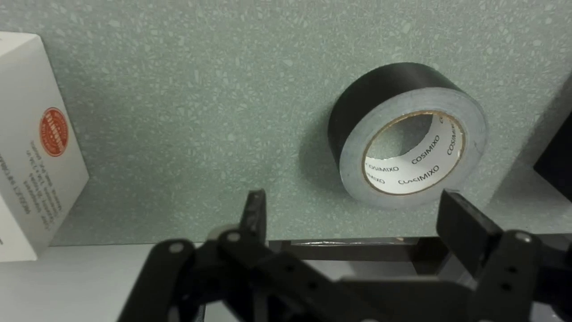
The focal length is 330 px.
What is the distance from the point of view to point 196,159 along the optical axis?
30.5 cm

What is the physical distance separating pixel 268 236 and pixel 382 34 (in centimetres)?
24.4

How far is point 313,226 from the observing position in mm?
375

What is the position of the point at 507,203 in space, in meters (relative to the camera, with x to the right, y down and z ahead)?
(0.252, 0.047, 0.377)

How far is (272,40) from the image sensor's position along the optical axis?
0.805 ft

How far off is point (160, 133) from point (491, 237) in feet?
0.83

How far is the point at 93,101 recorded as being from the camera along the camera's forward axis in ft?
0.86

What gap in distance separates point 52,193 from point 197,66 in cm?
14.5

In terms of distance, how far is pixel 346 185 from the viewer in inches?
10.67

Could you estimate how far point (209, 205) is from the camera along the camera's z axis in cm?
34.2

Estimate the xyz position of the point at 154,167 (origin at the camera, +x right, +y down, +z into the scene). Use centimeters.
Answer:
(-12.4, 0.5, 30.6)

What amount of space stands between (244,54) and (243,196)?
0.484ft

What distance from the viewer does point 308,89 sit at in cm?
27.2

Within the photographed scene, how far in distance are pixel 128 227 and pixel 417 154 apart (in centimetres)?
30.4

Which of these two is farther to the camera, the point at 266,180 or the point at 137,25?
the point at 266,180

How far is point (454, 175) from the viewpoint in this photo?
27.4 cm

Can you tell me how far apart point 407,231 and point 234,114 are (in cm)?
25.2

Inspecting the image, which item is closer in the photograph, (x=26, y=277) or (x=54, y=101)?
(x=54, y=101)

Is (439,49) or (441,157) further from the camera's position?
(441,157)

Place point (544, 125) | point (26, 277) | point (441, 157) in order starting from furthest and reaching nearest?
point (26, 277), point (544, 125), point (441, 157)

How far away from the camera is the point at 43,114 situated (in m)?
0.23

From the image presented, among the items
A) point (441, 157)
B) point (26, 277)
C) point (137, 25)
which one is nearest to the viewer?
point (137, 25)

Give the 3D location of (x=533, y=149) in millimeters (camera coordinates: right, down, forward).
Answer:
(247, -13, 330)
